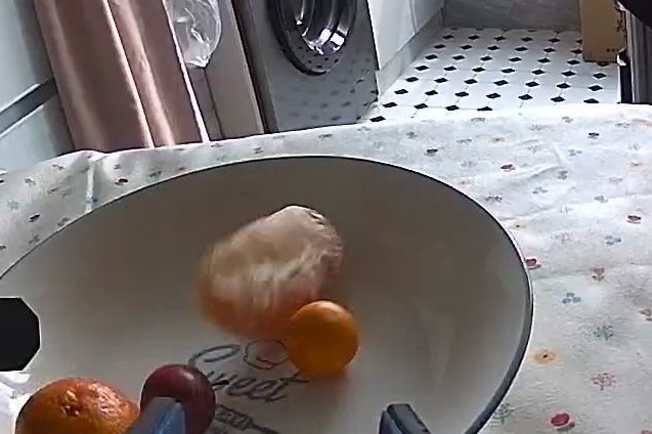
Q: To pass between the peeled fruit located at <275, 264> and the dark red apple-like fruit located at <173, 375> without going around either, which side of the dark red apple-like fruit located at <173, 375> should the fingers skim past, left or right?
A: right
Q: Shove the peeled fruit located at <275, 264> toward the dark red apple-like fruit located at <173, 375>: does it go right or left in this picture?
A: left
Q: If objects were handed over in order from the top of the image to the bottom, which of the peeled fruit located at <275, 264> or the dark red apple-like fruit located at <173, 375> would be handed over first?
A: the peeled fruit
